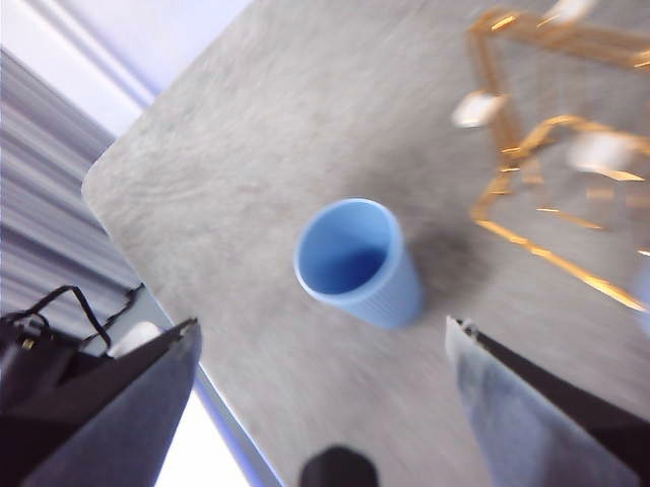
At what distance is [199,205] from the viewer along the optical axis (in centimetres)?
58.7

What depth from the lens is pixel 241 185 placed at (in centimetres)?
57.2

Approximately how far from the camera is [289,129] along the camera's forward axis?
1.908 ft

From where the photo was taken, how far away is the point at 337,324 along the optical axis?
1.394 feet

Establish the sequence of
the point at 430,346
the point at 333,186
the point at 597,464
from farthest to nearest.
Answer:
the point at 333,186 > the point at 430,346 > the point at 597,464

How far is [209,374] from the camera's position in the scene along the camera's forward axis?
18.01 inches

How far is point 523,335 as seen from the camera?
35.1cm

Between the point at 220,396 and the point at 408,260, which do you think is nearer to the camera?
the point at 408,260

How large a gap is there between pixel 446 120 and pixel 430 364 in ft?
0.840

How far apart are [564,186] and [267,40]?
502 millimetres

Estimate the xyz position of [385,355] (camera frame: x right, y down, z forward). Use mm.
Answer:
(44, 97, 390)

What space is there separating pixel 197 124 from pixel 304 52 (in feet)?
0.613

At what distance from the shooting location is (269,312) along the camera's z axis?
18.21 inches

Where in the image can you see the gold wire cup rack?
(527, 152)

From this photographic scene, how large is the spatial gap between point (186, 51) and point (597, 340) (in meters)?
1.077

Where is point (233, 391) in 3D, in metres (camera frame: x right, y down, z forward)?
(-0.096, 0.143, 0.438)

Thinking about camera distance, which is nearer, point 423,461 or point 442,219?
point 423,461

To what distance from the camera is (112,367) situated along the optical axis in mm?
97
